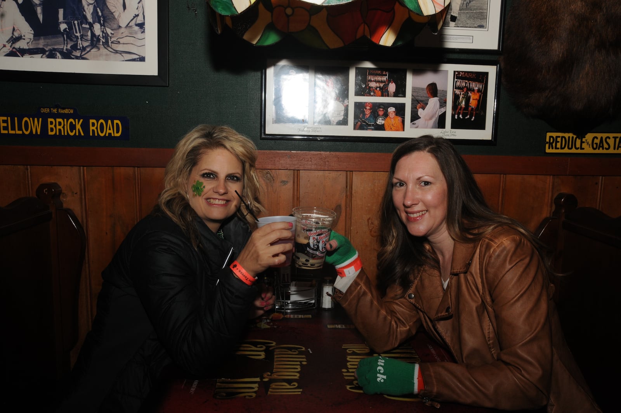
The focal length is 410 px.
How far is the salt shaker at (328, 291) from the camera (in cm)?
203.9
